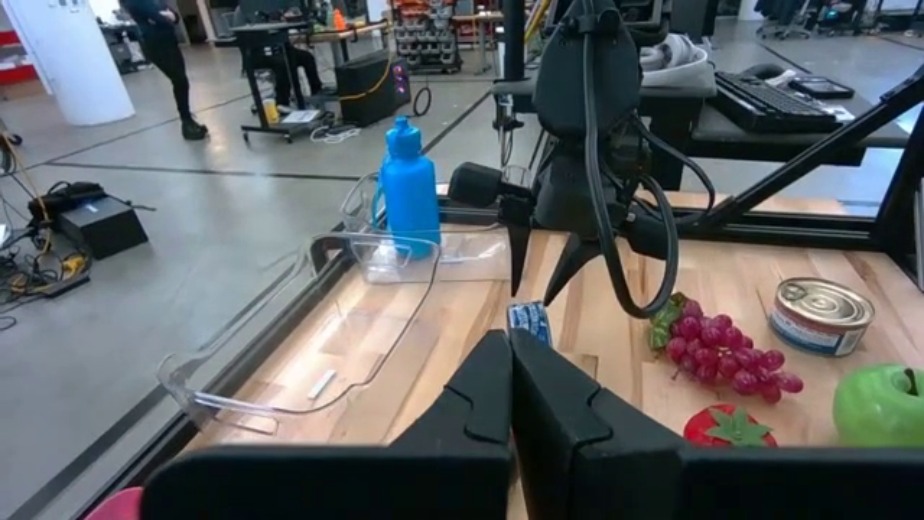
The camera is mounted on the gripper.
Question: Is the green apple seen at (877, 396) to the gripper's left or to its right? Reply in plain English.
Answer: I'm going with right.

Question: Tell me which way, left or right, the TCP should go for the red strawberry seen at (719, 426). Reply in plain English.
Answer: Pretty sure it's right.

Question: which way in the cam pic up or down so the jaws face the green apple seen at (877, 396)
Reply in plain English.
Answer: The gripper should go down.

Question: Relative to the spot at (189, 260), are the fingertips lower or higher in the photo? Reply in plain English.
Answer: The fingertips are lower in the photo.

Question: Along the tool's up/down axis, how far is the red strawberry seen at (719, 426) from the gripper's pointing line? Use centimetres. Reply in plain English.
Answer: Estimate: 17.3 centimetres down.

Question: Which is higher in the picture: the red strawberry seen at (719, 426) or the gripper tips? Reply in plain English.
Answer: The gripper tips are higher in the picture.

